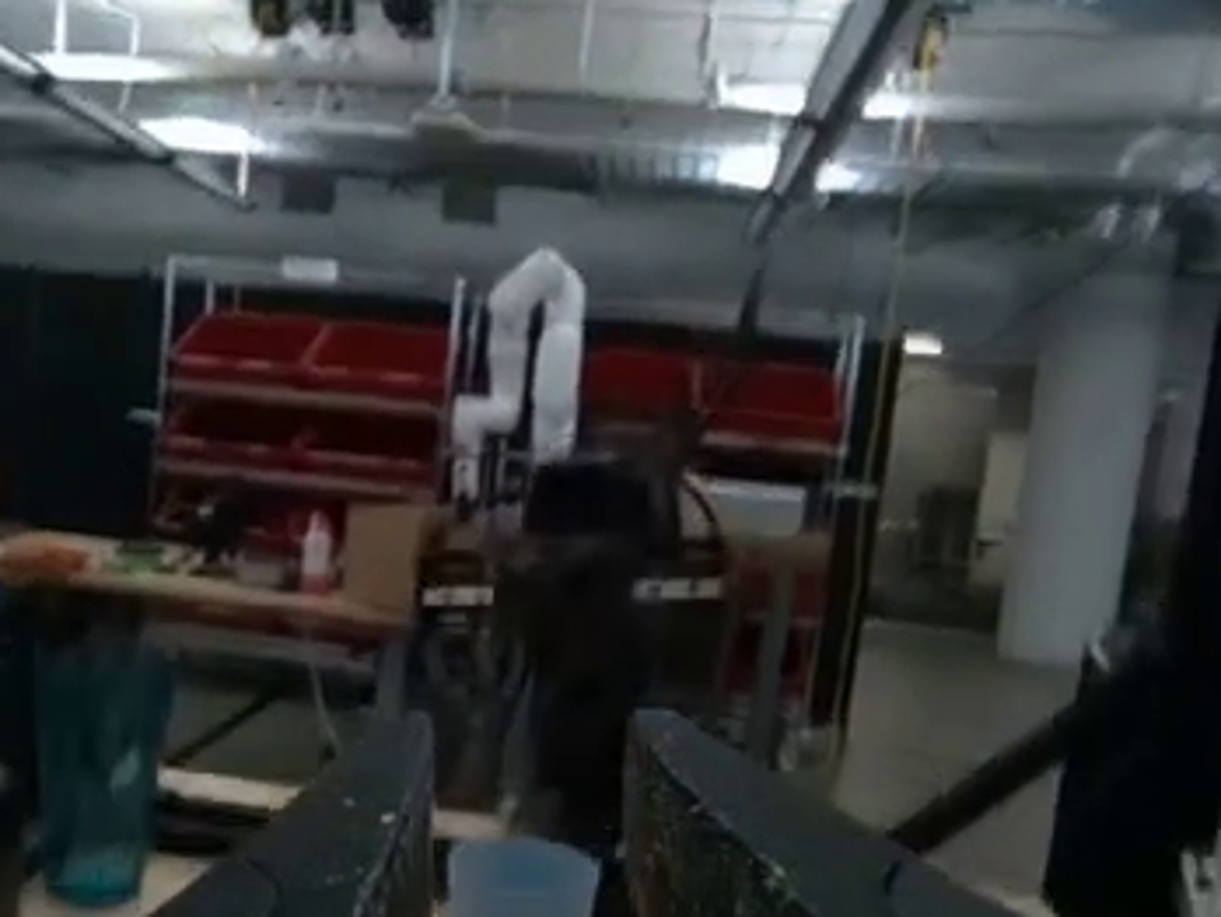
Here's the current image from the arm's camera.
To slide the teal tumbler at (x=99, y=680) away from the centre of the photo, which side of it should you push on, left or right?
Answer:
right
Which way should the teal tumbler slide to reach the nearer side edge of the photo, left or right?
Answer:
left
